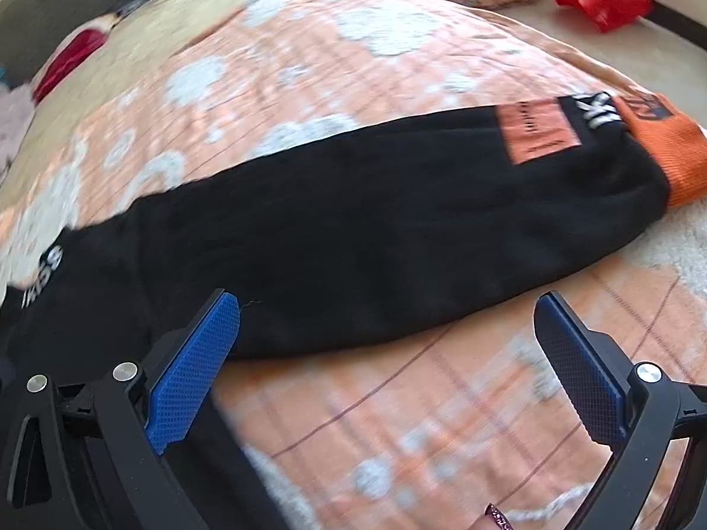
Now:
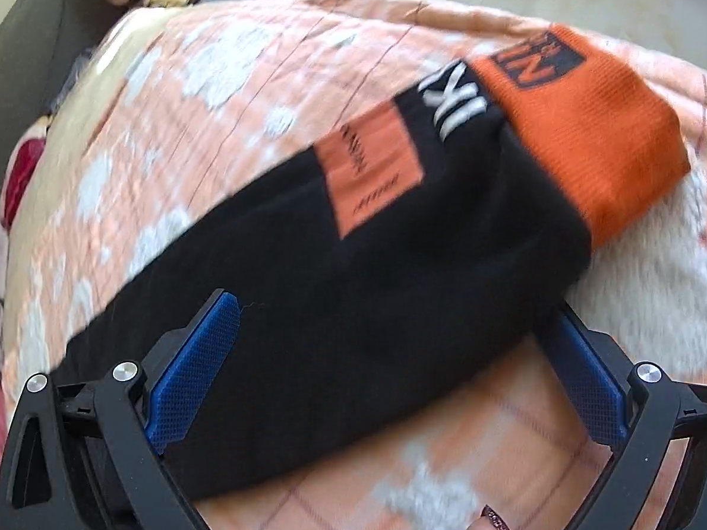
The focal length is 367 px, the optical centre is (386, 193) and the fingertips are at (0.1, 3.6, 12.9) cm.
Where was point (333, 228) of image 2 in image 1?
[506, 158]
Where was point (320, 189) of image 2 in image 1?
[496, 134]
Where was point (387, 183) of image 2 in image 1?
[552, 142]
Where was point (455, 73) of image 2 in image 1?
[600, 97]
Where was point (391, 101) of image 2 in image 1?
[555, 99]
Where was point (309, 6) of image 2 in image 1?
[475, 16]
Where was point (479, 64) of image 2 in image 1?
[614, 97]
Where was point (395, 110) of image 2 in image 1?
[557, 105]
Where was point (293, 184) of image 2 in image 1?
[473, 125]
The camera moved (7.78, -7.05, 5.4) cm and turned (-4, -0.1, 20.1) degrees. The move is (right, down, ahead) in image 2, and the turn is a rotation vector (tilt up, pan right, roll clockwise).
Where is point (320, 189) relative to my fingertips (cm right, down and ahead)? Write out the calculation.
Match in image 1: (496, 134)
Lens distortion: small
With the camera's turn undone = (496, 134) rotated by (4, 0.1, -20.1) degrees = (467, 73)
Parallax in x = 467 − 320 = 147 px
Pixels from centre = 467 − 386 = 81 px
Depth = (focal length × move right − pixels from centre × move ahead) / parallax = (367 × 7.78 − 81 × 5.4) / 147 = (2855.26 − 437.4) / 147 = 2417.86 / 147 = 16.4 cm
Right of the camera = (x − centre x) × depth / focal length = (320 − 386) × 16.4 / 367 = -2.9 cm
Down from the camera = (y − centre y) × depth / focal length = (189 − 193) × 16.4 / 367 = -0.2 cm
From the fingertips = (right, down, depth) − fingertips = (-2.9, -0.2, 16.4) − (0.1, 3.6, 12.9) = (-3.0, -3.8, 3.5) cm
Is that point where the fingertips would close? no
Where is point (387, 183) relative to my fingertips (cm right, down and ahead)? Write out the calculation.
Match in image 1: (552, 142)
Lens distortion: too large to triangulate
Depth ≈ 13.7 cm
Right of the camera = (x − centre x) × depth / focal length = (387 − 386) × 13.7 / 367 = 0.0 cm
Down from the camera = (y − centre y) × depth / focal length = (183 − 193) × 13.7 / 367 = -0.4 cm
From the fingertips = (right, down, depth) − fingertips = (0.0, -0.4, 13.7) − (0.1, 3.6, 12.9) = (-0.1, -4.0, 0.8) cm
Is that point where the fingertips would close? no
